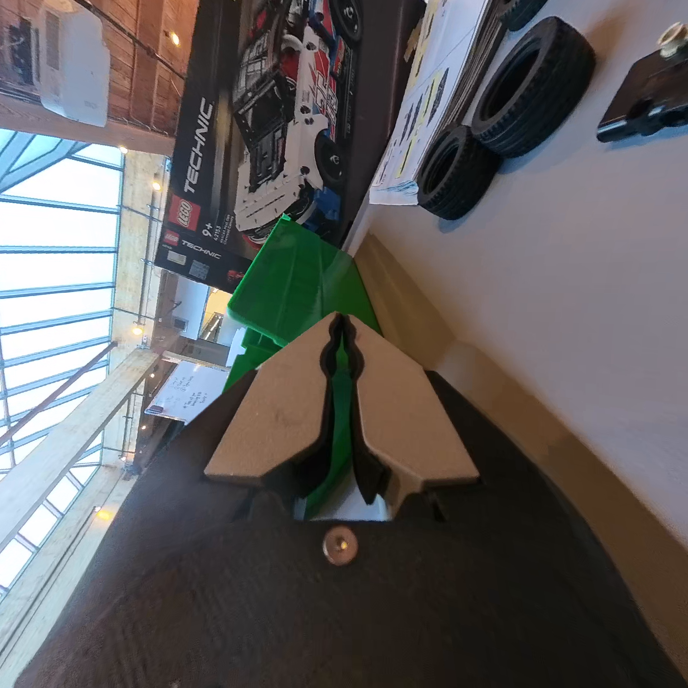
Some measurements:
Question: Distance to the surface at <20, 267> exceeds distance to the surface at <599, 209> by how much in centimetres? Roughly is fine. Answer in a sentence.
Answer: The surface at <20, 267> is 467 centimetres farther back.

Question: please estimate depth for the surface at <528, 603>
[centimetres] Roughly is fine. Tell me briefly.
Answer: Looks like 4 centimetres.

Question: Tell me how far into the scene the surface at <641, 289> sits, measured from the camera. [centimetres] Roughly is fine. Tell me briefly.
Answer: Around 8 centimetres.

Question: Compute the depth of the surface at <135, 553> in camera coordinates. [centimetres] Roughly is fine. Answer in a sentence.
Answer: I'd estimate 5 centimetres.

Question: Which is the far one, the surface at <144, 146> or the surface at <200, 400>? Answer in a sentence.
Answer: I think the surface at <144, 146>.

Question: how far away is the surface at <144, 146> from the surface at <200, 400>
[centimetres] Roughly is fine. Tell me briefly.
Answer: Somewhere around 356 centimetres.

